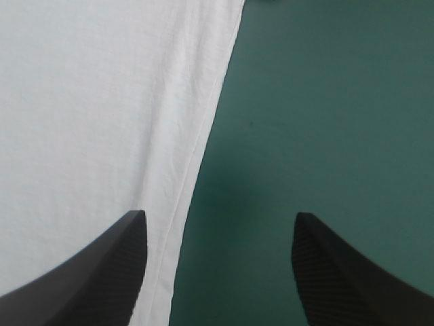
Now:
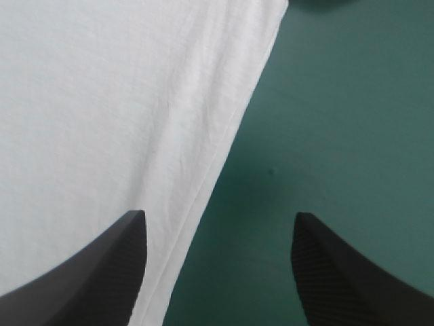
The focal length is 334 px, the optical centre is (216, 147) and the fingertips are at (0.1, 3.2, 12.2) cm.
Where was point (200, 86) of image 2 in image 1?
[187, 63]
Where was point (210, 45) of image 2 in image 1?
[191, 31]
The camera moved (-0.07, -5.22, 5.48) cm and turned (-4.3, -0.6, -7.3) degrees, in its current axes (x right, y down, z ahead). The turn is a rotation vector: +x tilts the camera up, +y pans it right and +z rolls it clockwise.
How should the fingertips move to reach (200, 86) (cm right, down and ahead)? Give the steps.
Match in image 1: (187, 63)
Lens distortion: small
Without the rotation = (187, 63) rotated by (4.3, 0.6, 7.3) degrees = (203, 33)
Shift in y = 33 - 86 = -53 px
Pixels from centre = 33 - 147 = -114 px
Depth = (focal length * move down - pixels from centre * move ahead) / shift = (334 * (-5.22) - (-114) * 5.48) / (-53) = (-1743.48 - (-624.72)) / (-53) = -1118.76 / (-53) = 21.1 cm
Right of the camera = (x - centre x) * depth / focal length = (200 - 216) * 21.1 / 334 = -1.0 cm
Down from the camera = (y - centre y) * depth / focal length = (86 - 147) * 21.1 / 334 = -3.9 cm
Offset = (right, down, depth) - fingertips = (-1.0, -3.9, 21.1) - (0.1, 3.2, 12.2) = (-1.1, -7.1, 8.9) cm
Is that point where the fingertips would close? no
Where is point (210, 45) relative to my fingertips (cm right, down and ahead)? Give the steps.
Match in image 1: (191, 31)
Lens distortion: small
Without the rotation = (191, 31) rotated by (4.3, 0.6, 7.3) degrees = (211, 0)
Shift in y = 0 - 45 = -45 px
Pixels from centre = 0 - 147 = -147 px
Depth = (focal length * move down - pixels from centre * move ahead) / shift = (334 * (-5.22) - (-147) * 5.48) / (-45) = (-1743.48 - (-805.56)) / (-45) = -937.92 / (-45) = 20.8 cm
Right of the camera = (x - centre x) * depth / focal length = (210 - 216) * 20.8 / 334 = -0.4 cm
Down from the camera = (y - centre y) * depth / focal length = (45 - 147) * 20.8 / 334 = -6.4 cm
Offset = (right, down, depth) - fingertips = (-0.4, -6.4, 20.8) - (0.1, 3.2, 12.2) = (-0.5, -9.6, 8.6) cm
Is that point where the fingertips would close? no
